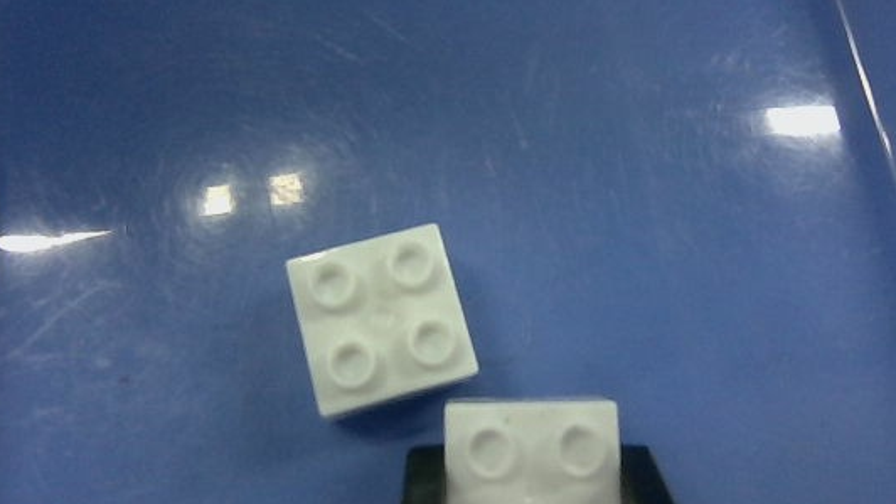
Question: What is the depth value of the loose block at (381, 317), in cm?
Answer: 15.7 cm

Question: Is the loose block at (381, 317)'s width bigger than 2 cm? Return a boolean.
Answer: true

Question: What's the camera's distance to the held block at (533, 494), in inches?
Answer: 5.6 in

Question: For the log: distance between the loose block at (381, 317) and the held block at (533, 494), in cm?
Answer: 4.4 cm

